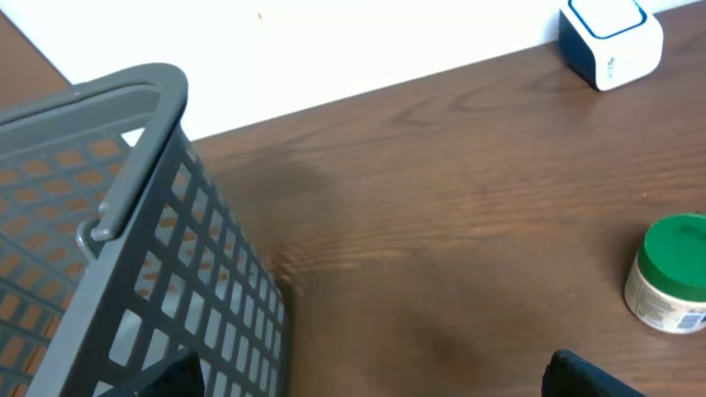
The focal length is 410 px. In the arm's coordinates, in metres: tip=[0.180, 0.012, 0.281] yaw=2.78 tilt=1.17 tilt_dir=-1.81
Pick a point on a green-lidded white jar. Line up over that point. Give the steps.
Green-lidded white jar: at (691, 265)
Going straight down, the gripper lands: below the image
Gap right in the image ~ 0.185 m
Gap up in the image ~ 0.134 m
Image right, in the arm's axes = (cos(yaw), sin(yaw)) = (cos(2.78), sin(2.78)) = (-0.935, 0.354)
Image up, in the arm's axes = (-sin(yaw), cos(yaw)) = (-0.354, -0.935)
Move = gap right * image right + gap up * image up = 0.185 * (-0.935, 0.354) + 0.134 * (-0.354, -0.935) = (-0.220, -0.060) m
New position = tip + move = (0.180, 0.012) + (-0.220, -0.060) = (-0.040, -0.048) m
Length of the move = sqrt((-0.220)**2 + (-0.060)**2) = 0.228 m
Lined up already (within 0.02 m)? 0.228 >= 0.02, so no
